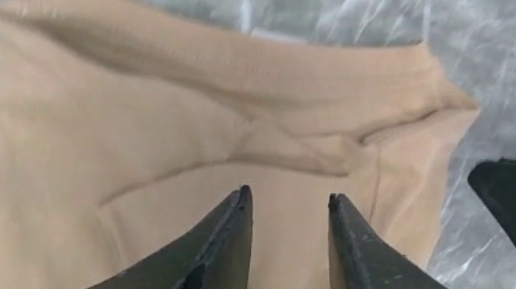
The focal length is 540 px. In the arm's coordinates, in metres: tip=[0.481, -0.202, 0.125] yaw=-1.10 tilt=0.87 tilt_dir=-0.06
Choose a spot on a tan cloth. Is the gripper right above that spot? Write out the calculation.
Tan cloth: pixel (131, 112)
Where the gripper would land: (180, 146)
Offset right in the picture ≈ -0.020 m
Offset up in the picture ≈ 0.016 m
Picture right, in the arm's axes = (cos(yaw), sin(yaw)) = (cos(-1.10), sin(-1.10)) = (0.454, -0.891)
Picture up, in the arm's axes = (-sin(yaw), cos(yaw)) = (0.891, 0.454)
Move = offset right × picture right + offset up × picture up = -0.020 × (0.454, -0.891) + 0.016 × (0.891, 0.454) = (0.005, 0.025) m
Target = tip + move = (0.481, -0.202) + (0.005, 0.025) = (0.486, -0.177) m
Distance to move = √(0.005² + 0.025²) = 0.025 m
Lined up (within 0.02 m)? 0.025 ≥ 0.02, so no
